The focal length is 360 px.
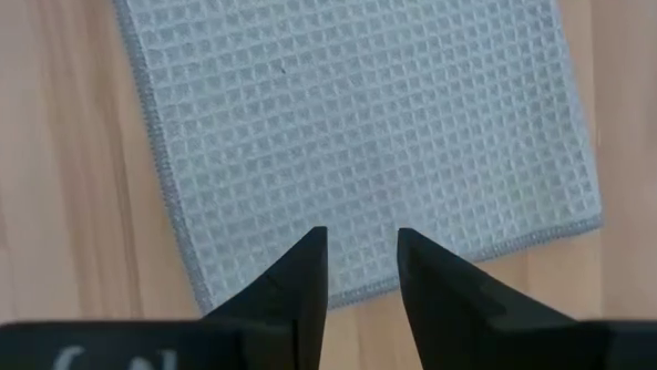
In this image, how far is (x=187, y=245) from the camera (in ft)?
0.521

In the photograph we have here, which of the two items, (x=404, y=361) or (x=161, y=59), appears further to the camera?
(x=404, y=361)

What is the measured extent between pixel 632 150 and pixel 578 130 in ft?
0.118

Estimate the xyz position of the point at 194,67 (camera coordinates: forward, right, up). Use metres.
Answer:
(0.155, -0.058, 0.051)

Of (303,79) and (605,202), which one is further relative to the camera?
(605,202)

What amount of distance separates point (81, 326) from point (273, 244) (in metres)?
0.130

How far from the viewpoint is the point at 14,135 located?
0.147 m

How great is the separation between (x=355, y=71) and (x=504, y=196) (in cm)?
9.8

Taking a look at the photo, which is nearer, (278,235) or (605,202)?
(278,235)

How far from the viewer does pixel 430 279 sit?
7.9cm

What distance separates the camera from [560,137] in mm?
184

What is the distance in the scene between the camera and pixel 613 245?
0.192 meters

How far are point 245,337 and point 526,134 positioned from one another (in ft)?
0.614

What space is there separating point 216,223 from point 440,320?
0.113 metres

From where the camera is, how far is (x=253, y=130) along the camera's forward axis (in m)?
0.160

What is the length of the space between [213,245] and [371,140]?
8.6 centimetres

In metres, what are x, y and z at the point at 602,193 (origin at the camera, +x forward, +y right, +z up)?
(0.190, 0.148, -0.005)

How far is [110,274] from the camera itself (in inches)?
6.09

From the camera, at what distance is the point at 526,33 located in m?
0.179

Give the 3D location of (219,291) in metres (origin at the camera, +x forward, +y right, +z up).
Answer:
(0.162, -0.048, -0.047)

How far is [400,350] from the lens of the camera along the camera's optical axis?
0.176 meters
